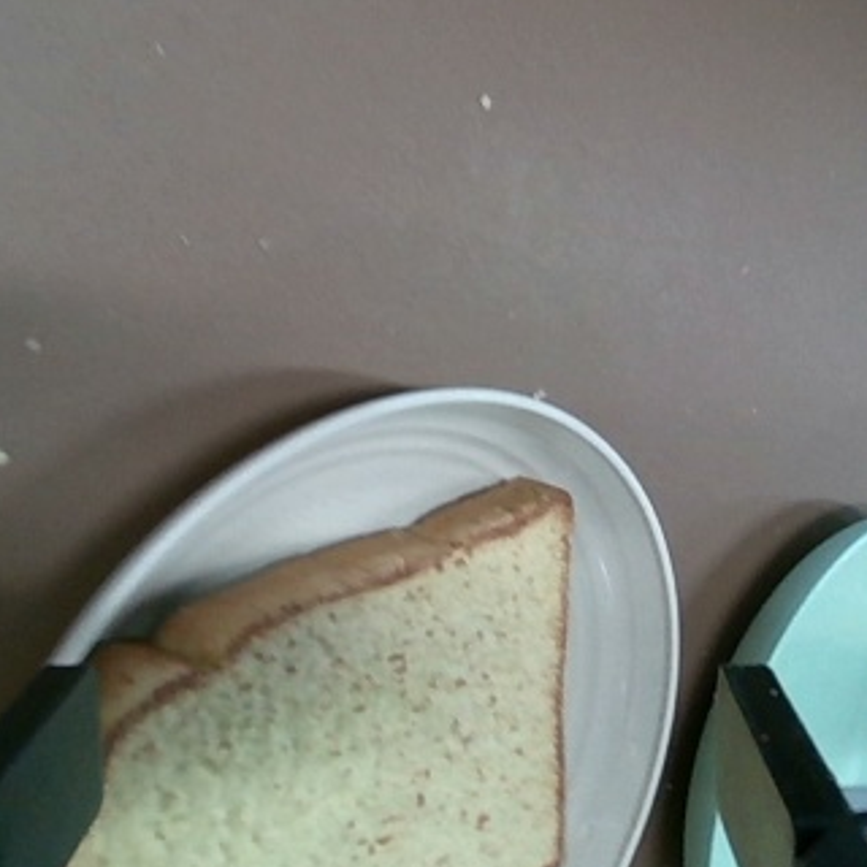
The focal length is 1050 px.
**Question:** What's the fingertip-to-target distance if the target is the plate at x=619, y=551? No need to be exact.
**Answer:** 14 cm

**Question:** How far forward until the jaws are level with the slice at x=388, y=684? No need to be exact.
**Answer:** 7 cm

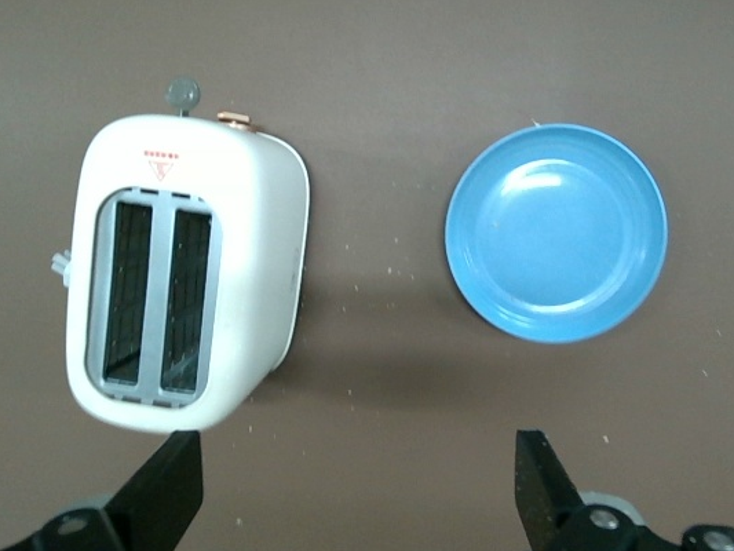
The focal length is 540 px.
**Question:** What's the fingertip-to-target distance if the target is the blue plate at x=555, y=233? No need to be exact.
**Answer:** 38 cm

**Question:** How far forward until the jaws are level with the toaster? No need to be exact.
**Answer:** 22 cm

